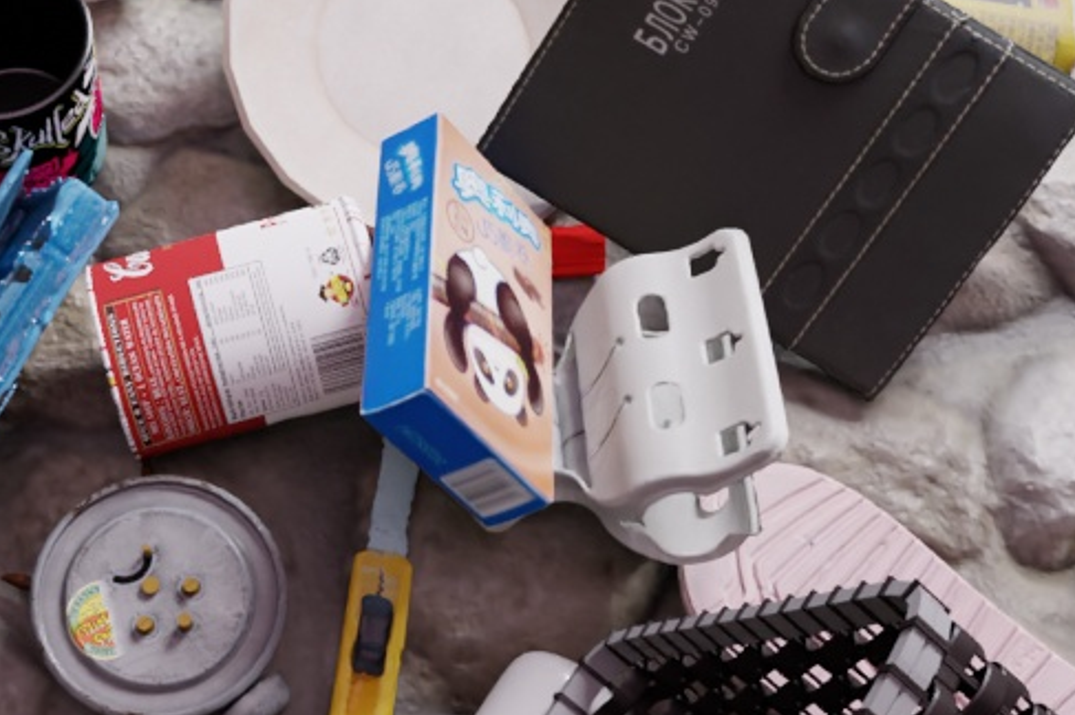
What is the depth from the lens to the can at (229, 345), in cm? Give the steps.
Edge pixels: (103, 361), (368, 294)
Actual span across the line of sight ≈ 11.6 cm
Span in pixels = √((368 − 103)² + (361 − 294)²) = 273 px
Focal length ≈ 2030 px
Distance from the camera = focal length × actual span / span in pixels = 2030 × 11.6 / 273 = 86.3 cm
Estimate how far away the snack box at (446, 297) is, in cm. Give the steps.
Edge pixels: (459, 133), (459, 501)
Actual span across the line of sight ≈ 14.9 cm
Span in pixels = 501 − 133 = 368 px
Distance from the camera = focal length × actual span / span in pixels = 2030 × 14.9 / 368 = 82.2 cm
